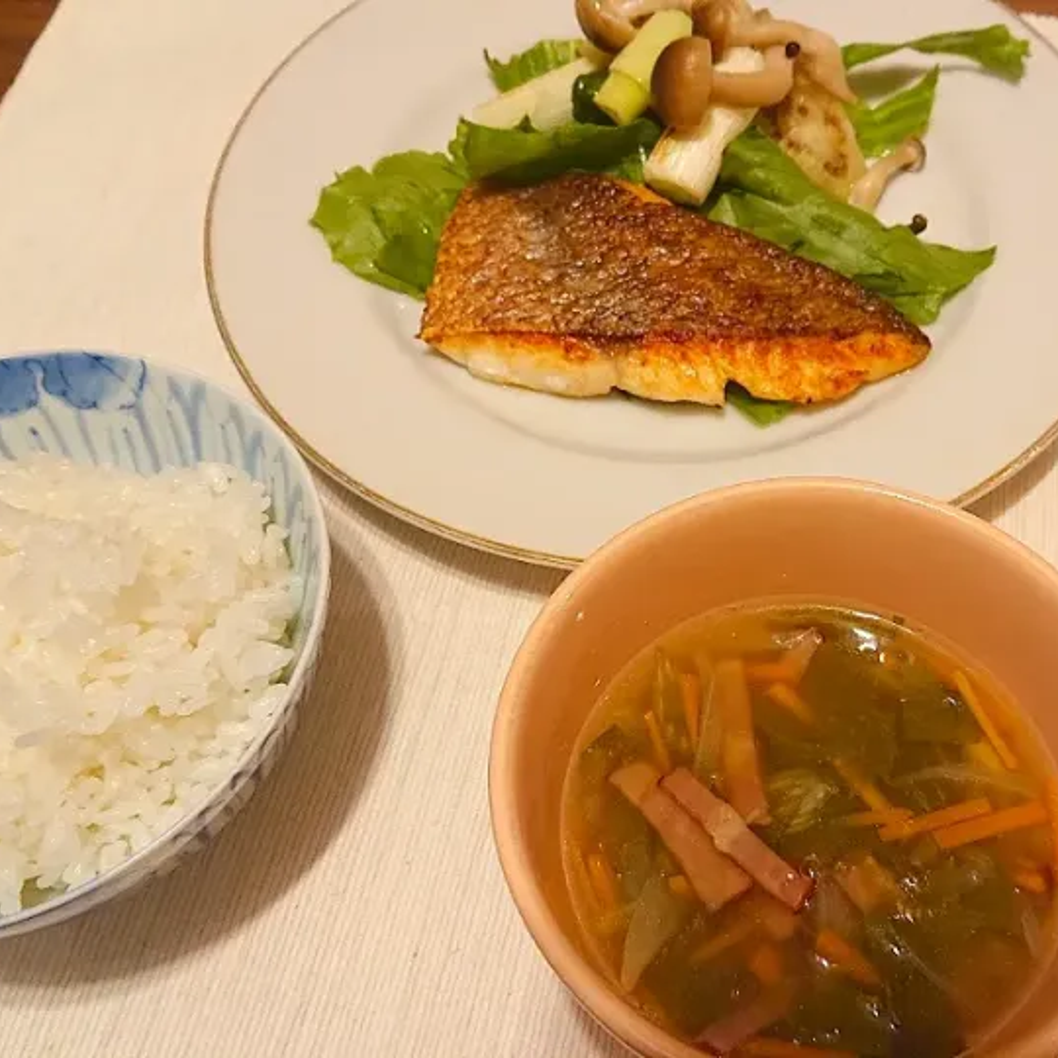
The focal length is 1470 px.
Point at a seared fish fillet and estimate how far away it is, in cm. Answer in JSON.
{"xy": [647, 300], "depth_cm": 39.4}
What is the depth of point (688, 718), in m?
0.275
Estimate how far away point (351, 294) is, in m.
0.393
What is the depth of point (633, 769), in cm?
26.9
